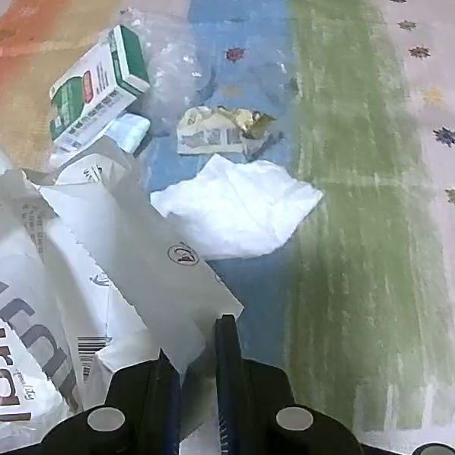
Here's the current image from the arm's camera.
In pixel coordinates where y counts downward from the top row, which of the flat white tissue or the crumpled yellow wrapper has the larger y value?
the flat white tissue
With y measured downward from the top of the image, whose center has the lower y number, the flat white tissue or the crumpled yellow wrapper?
the crumpled yellow wrapper
